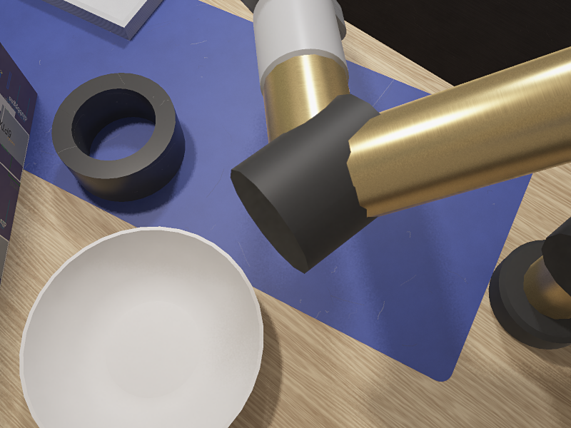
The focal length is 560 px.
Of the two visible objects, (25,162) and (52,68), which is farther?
(52,68)

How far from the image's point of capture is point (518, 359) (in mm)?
466

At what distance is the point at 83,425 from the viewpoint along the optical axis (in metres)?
0.434

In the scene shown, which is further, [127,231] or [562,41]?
[562,41]

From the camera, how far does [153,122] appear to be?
563 millimetres

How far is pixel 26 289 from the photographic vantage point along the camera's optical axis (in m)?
0.499

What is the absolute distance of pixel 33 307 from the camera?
451mm

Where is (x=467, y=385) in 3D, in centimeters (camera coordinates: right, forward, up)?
(14.8, 45.9, -14.0)

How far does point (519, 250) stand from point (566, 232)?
0.420ft

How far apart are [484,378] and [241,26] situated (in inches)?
16.70

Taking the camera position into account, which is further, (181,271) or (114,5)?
(114,5)

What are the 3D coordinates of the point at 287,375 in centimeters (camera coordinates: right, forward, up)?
(0.2, 46.5, -13.3)

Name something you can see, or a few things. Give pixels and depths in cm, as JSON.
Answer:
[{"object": "bowl", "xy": [143, 336], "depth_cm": 47.7}]

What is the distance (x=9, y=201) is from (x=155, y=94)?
0.544ft

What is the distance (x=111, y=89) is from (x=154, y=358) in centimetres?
24.8

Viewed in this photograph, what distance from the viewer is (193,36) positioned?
607 mm

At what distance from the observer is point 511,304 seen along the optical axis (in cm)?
44.9

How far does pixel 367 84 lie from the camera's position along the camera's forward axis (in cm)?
57.7
